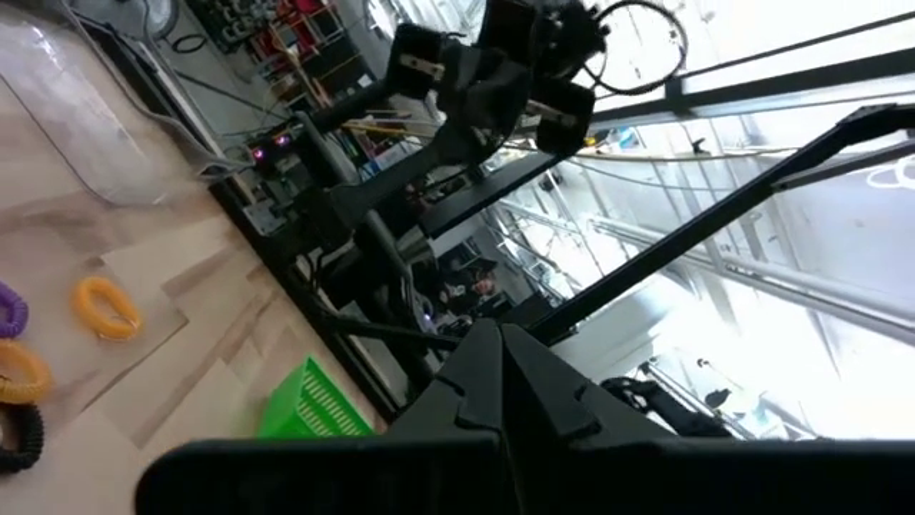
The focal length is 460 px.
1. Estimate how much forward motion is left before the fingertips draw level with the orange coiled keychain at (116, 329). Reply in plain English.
The approach depth from the fingertips to the orange coiled keychain at (116, 329) is about 16.3 cm.
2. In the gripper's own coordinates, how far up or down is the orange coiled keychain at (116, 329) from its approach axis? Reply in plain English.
For the arm to point straight at the orange coiled keychain at (116, 329), its up/down shift in gripper coordinates is 8.5 cm down.
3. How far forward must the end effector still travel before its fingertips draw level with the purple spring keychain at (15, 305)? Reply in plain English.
In the gripper's forward direction, the gap from the tips to the purple spring keychain at (15, 305) measures 12.4 cm.
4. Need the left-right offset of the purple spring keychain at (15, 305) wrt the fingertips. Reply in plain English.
The lateral move that lines the hand up with the purple spring keychain at (15, 305) is 24.8 cm to the left.
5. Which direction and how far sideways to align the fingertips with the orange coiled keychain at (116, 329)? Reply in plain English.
Relative to the jaws, the side-to-side position of the orange coiled keychain at (116, 329) is 23.1 cm to the left.
